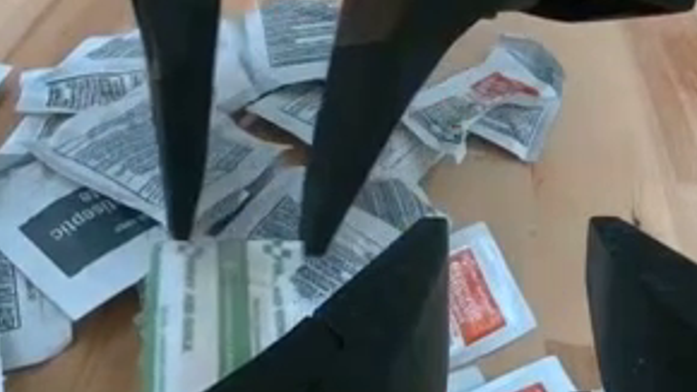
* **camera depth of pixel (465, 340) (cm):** 19.3
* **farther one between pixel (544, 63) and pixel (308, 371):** pixel (544, 63)
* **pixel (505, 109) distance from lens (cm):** 25.7
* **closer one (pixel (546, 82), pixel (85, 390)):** pixel (85, 390)
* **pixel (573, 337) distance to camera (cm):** 20.1
